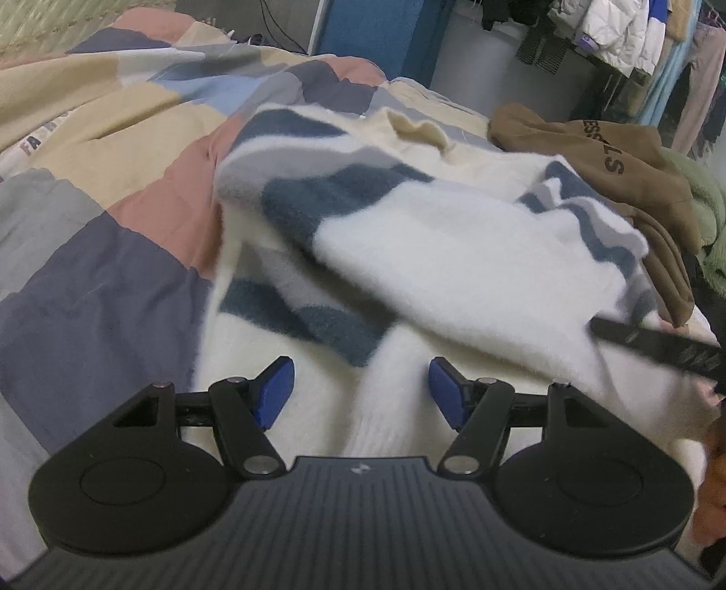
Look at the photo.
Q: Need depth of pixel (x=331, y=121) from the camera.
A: approximately 35.9 cm
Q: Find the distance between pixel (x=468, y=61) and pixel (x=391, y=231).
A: approximately 224.0 cm
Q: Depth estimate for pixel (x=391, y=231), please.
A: approximately 18.6 cm
